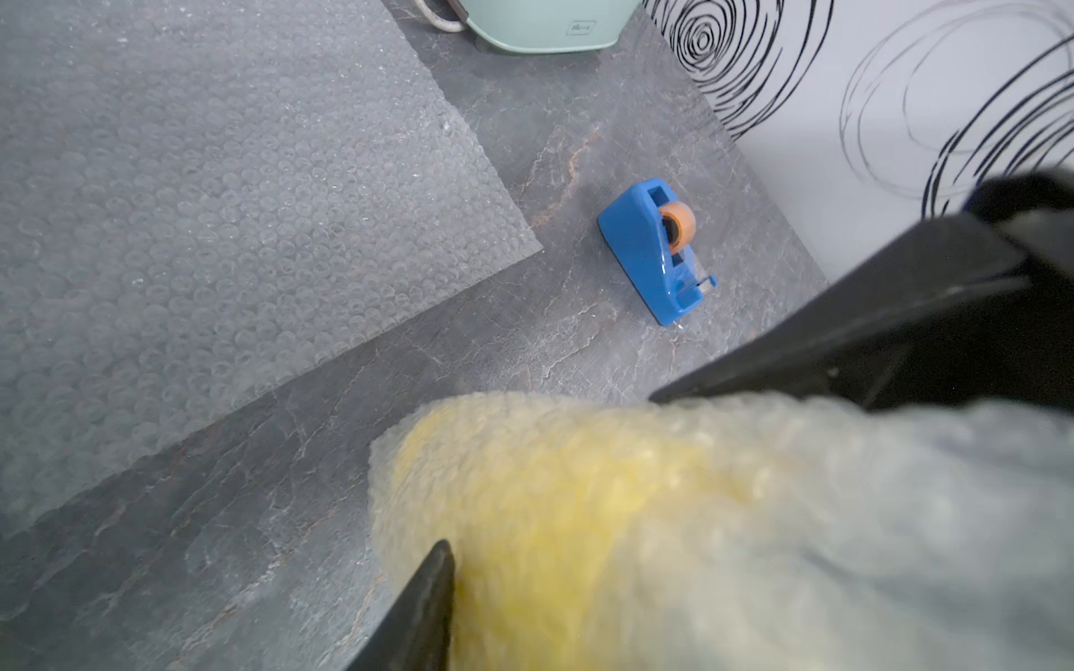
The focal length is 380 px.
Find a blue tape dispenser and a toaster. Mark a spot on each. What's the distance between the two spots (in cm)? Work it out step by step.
Blue tape dispenser: at (657, 250), depth ~ 32.2 cm
Toaster: at (541, 23), depth ~ 33.9 cm
Gap across the image ~ 22.0 cm
Depth gap = 33.9 - 32.2 = 1.7 cm
Distance = sqrt(gap across the image**2 + depth gap**2) = sqrt(22.0**2 + 1.7**2) = 22.1 cm
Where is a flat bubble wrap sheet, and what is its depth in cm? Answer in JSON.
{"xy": [232, 203], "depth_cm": 21.1}
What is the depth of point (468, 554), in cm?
9.1
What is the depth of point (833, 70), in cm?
49.6
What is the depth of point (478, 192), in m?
0.296
